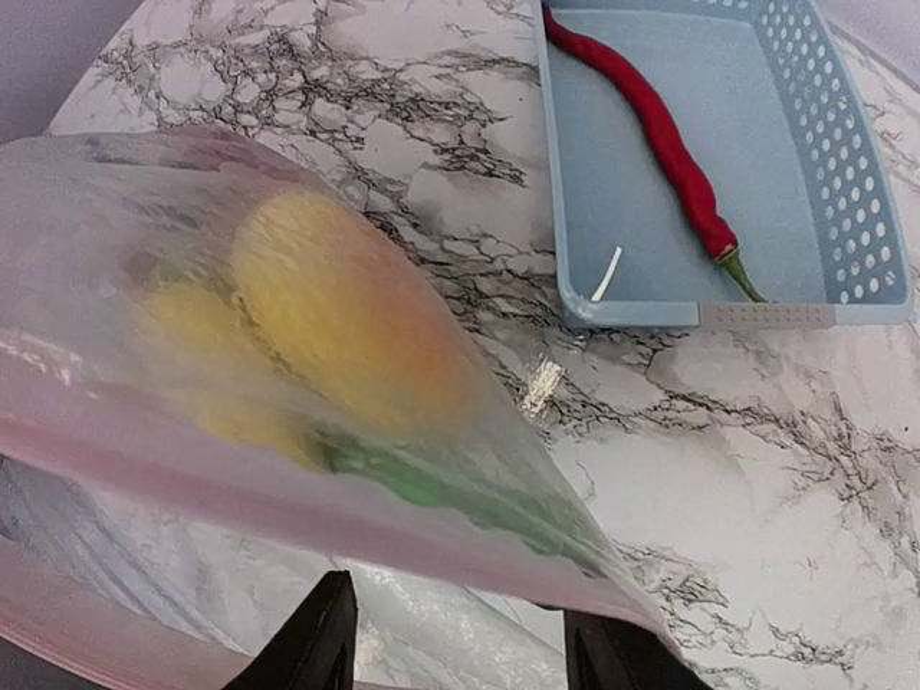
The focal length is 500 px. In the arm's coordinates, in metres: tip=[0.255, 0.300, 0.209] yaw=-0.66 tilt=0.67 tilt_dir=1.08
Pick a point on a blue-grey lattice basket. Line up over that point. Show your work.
Blue-grey lattice basket: pixel (749, 72)
Going straight down, the gripper lands at: (497, 490)
Offset right in the image ~ 0.216 m
Offset up in the image ~ 0.299 m
Image right, in the arm's axes = (cos(yaw), sin(yaw)) = (cos(-0.66), sin(-0.66)) = (0.790, -0.613)
Image up, in the arm's axes = (-sin(yaw), cos(yaw)) = (0.613, 0.790)
Move = offset right * image right + offset up * image up = 0.216 * (0.790, -0.613) + 0.299 * (0.613, 0.790) = (0.354, 0.104) m
Target = tip + move = (0.255, 0.300) + (0.354, 0.104) = (0.609, 0.404) m
Length of the move = sqrt(0.354**2 + 0.104**2) = 0.369 m
Lined up before moving (within 0.02 m)? 0.369 >= 0.02, so no
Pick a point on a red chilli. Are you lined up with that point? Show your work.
Red chilli: pixel (682, 171)
Going straight down, the gripper lands at: (497, 490)
Offset right in the image ~ 0.127 m
Offset up in the image ~ 0.194 m
Image right, in the arm's axes = (cos(yaw), sin(yaw)) = (cos(-0.66), sin(-0.66)) = (0.790, -0.613)
Image up, in the arm's axes = (-sin(yaw), cos(yaw)) = (0.613, 0.790)
Move = offset right * image right + offset up * image up = 0.127 * (0.790, -0.613) + 0.194 * (0.613, 0.790) = (0.219, 0.075) m
Target = tip + move = (0.255, 0.300) + (0.219, 0.075) = (0.474, 0.375) m
Length of the move = sqrt(0.219**2 + 0.075**2) = 0.231 m
Lined up (within 0.02 m)? 0.231 >= 0.02, so no
